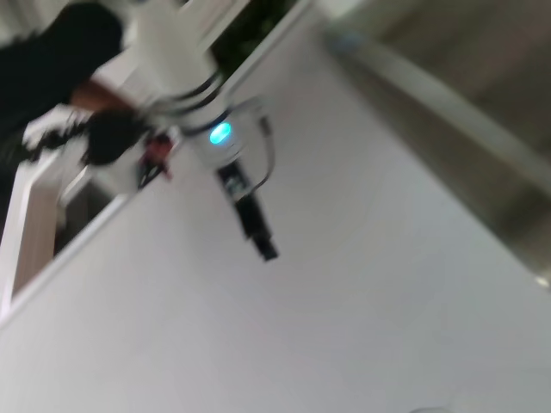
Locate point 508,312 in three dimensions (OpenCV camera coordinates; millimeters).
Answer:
(257, 112, 571)

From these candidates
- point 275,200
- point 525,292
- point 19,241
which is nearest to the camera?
point 525,292

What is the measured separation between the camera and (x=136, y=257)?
97.1 cm

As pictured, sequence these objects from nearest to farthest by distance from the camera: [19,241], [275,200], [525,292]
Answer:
[525,292]
[275,200]
[19,241]

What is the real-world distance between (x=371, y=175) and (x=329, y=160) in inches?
3.20

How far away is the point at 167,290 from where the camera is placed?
0.886 metres

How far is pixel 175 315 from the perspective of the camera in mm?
851

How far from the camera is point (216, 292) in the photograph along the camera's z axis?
82.1cm

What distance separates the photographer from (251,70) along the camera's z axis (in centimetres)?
102.0

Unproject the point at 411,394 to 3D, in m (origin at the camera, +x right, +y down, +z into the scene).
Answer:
(0.159, 0.208, 0.592)

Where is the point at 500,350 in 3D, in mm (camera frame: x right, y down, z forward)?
(244, 150, 559)

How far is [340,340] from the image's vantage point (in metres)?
0.667

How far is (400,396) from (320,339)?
126 mm

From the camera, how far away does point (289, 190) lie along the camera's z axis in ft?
2.718

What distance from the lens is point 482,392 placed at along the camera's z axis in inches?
21.66

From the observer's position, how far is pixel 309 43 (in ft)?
3.149

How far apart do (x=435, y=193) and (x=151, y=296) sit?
503 millimetres

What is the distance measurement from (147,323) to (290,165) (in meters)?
0.355

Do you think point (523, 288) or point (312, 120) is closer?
point (523, 288)

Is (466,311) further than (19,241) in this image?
No

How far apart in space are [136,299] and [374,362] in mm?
461

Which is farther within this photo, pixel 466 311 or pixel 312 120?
pixel 312 120

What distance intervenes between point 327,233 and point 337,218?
2.5 cm
